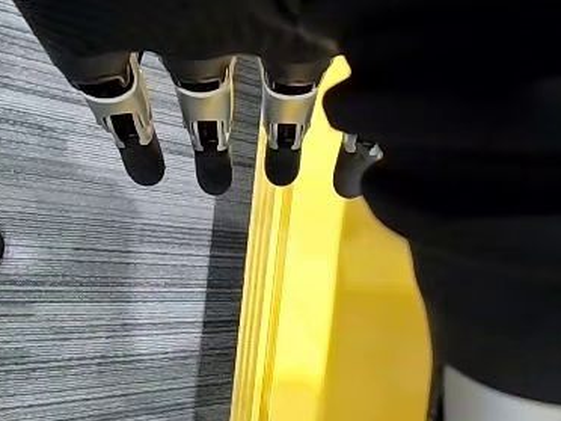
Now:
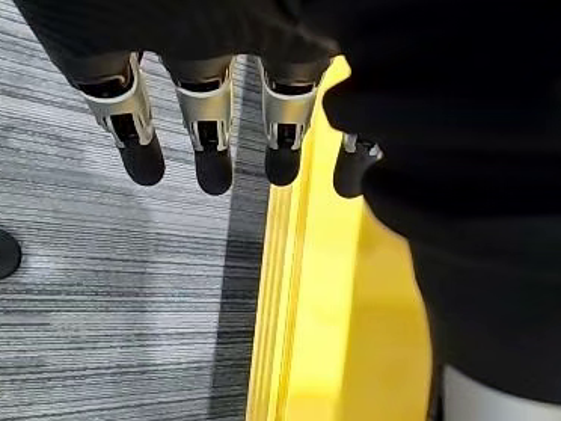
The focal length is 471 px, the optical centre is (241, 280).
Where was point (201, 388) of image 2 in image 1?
[186, 377]
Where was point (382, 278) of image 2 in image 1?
[363, 266]
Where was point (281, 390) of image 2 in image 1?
[266, 376]
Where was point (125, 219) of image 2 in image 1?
[110, 209]
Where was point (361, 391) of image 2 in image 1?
[343, 377]
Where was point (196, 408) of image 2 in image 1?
[182, 396]
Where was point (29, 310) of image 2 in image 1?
[13, 300]
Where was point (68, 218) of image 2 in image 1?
[51, 208]
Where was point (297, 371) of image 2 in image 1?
[281, 358]
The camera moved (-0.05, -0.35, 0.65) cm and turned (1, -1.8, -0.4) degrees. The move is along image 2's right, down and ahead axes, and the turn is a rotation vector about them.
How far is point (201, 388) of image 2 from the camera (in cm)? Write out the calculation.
Match in image 1: (186, 377)
Lens distortion: small
Corrected for the turn = (186, 377) rotated by (-1, 1.8, 0.4) degrees = (200, 385)
Shift in y = 385 − 388 = -3 px, too small to triangulate
Depth by eye ≈ 71.5 cm
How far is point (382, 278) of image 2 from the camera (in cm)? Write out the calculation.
Match in image 1: (363, 266)
Lens distortion: small
Corrected for the turn = (363, 266) rotated by (-1, 1.8, 0.4) degrees = (379, 275)
Shift in x = 379 − 382 = -3 px, too small to triangulate
Depth by eye ≈ 55.8 cm
